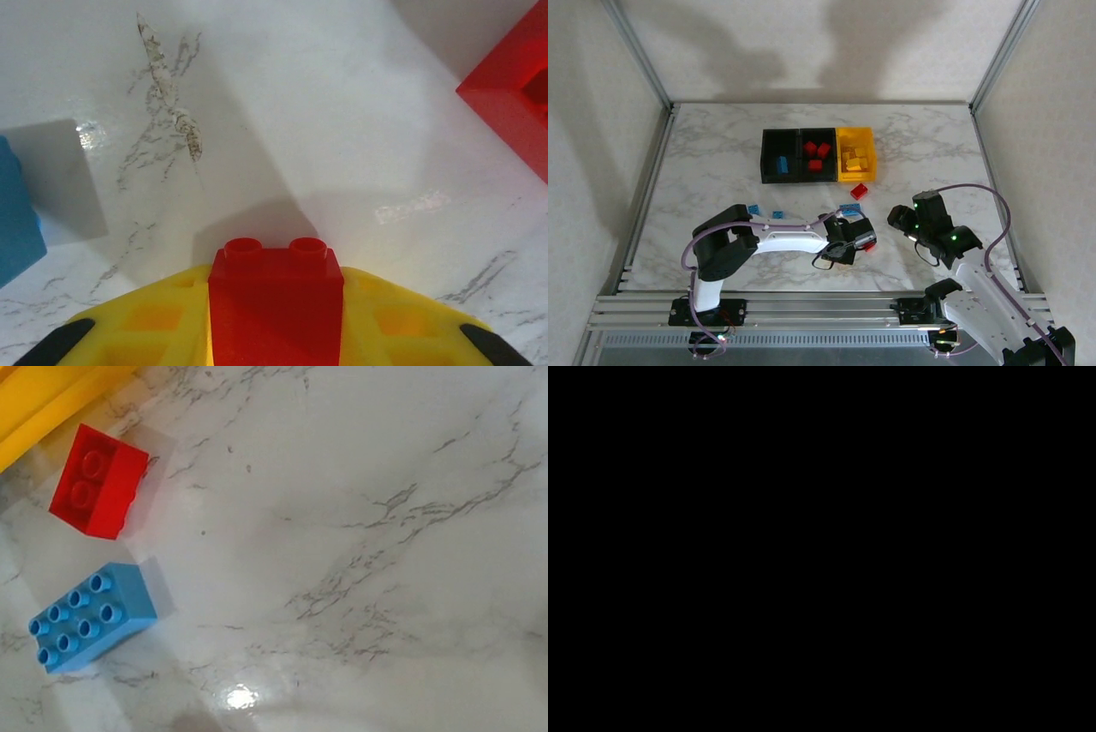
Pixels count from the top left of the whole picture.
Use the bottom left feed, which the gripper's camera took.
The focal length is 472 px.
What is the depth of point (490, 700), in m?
0.167
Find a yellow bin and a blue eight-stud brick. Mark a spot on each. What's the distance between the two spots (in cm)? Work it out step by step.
Yellow bin: at (41, 391), depth: about 22.4 cm
Blue eight-stud brick: at (91, 616), depth: about 22.6 cm
Offset across the image: about 11.1 cm
Depth offset = 22.6 - 22.4 = 0.2 cm
Total distance = sqrt(offset across the image^2 + depth offset^2) = sqrt(11.1^2 + 0.2^2) = 11.1 cm
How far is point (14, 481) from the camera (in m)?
0.287
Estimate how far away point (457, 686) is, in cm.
17.2
